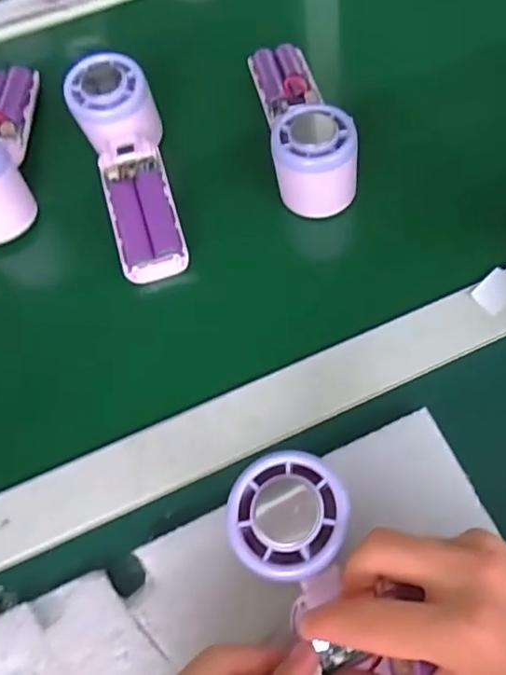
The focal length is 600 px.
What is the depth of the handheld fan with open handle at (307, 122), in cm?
43.5
